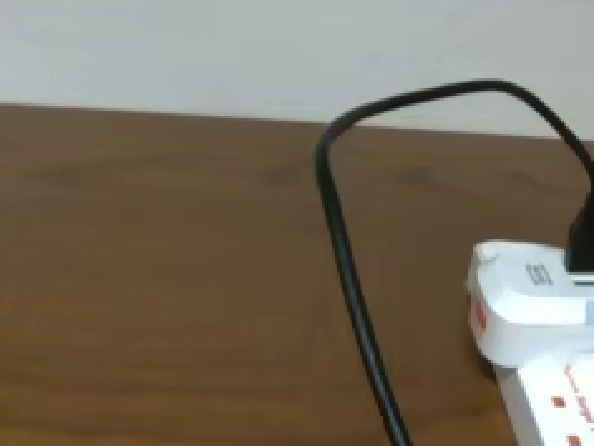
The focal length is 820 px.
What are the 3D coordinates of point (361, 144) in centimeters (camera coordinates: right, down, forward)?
(5.0, -5.7, 60.8)

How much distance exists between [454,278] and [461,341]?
6.0cm

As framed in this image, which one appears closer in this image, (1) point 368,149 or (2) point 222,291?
(2) point 222,291

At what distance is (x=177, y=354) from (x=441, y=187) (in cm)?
24.1

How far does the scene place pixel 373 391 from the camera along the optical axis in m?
0.366

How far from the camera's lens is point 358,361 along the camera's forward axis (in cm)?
38.5

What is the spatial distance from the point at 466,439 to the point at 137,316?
174mm

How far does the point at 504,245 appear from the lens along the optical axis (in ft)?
1.230

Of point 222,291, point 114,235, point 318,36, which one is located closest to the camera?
point 222,291

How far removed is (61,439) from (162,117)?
0.343m

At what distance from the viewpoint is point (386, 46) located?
23.59 inches

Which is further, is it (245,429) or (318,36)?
(318,36)

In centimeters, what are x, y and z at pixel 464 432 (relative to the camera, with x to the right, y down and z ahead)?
(7.3, 9.0, 34.4)

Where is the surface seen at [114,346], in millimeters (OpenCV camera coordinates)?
(-84, 58, 392)

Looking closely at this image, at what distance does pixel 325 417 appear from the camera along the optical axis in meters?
0.352

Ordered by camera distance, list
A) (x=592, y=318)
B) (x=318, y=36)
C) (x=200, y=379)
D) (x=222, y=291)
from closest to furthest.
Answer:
(x=592, y=318)
(x=200, y=379)
(x=222, y=291)
(x=318, y=36)

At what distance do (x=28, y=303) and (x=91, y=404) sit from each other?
0.087m

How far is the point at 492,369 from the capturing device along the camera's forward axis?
1.254 ft

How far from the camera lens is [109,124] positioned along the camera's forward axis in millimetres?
621

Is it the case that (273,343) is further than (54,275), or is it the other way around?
(54,275)

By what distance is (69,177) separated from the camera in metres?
0.544

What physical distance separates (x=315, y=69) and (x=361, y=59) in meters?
0.034

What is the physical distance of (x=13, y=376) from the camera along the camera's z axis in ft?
1.224
